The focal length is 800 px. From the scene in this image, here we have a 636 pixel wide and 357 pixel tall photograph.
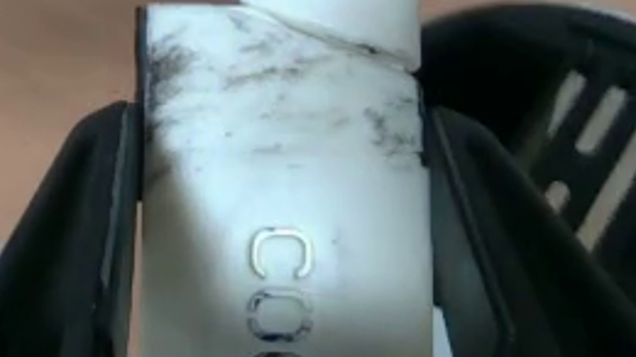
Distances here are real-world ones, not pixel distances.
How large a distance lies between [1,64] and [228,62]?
0.566m

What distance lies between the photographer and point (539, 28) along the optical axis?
309 millimetres

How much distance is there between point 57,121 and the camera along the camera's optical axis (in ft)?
1.900

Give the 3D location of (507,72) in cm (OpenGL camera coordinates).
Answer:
(6.9, 4.0, -30.5)

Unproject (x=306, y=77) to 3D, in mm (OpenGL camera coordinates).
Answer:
(-2, 15, -121)

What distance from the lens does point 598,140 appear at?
11.30 inches

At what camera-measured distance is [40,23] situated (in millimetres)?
651

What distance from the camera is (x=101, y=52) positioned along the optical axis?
0.620m

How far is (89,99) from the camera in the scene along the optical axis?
0.590 meters

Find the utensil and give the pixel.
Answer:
[284,240]

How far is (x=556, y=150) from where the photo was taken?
0.287 metres

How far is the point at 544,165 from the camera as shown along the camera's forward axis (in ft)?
0.928
